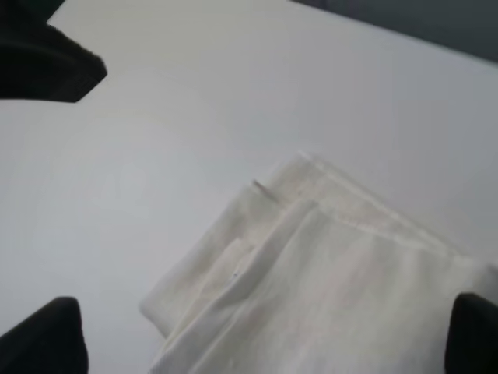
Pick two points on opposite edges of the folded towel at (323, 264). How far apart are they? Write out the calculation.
Real size ≈ 22.8 cm
Opposite edges: (177, 264), (485, 264)
Size in the image = 485 - 177 = 308 px
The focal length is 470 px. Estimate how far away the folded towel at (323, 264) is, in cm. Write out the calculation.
Distance from the camera = focal length · real size / size in the image = 470 · 22.8 / 308 = 34.8 cm
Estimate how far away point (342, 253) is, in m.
0.34
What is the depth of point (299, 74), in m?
0.44
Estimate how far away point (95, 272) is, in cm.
43.0
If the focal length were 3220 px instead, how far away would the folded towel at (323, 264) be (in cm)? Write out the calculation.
Distance from the camera = focal length · real size / size in the image = 3220 · 22.8 / 308 = 238.4 cm
